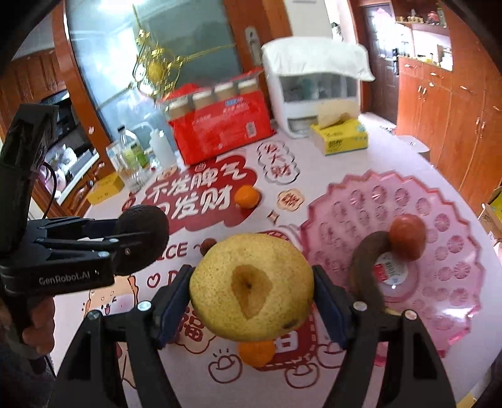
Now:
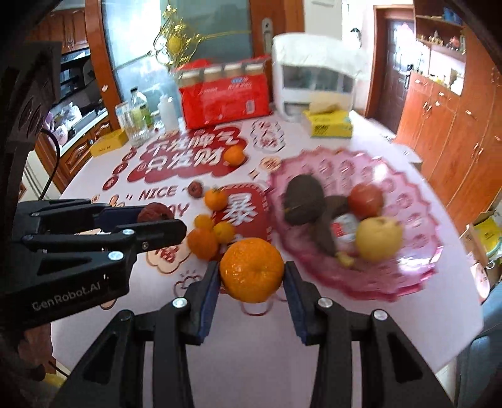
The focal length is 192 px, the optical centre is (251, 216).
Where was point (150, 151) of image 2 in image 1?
[150, 196]
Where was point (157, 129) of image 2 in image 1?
[154, 168]
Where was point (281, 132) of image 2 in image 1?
[292, 156]
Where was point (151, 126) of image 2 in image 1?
[147, 166]
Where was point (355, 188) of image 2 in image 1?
[396, 224]
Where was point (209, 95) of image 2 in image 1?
[203, 124]
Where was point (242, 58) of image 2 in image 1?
[231, 76]
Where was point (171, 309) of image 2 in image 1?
on the gripper
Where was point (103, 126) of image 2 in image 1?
[101, 165]
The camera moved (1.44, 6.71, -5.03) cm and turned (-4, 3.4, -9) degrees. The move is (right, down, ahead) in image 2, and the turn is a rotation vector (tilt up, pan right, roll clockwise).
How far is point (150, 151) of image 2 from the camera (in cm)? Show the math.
In image 1: (150, 196)
Lens distortion: too large to triangulate
Depth by eye ≈ 50.9 cm
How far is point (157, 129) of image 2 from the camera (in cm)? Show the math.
In image 1: (154, 168)
Lens distortion: too large to triangulate
Depth by eye ≈ 62.3 cm
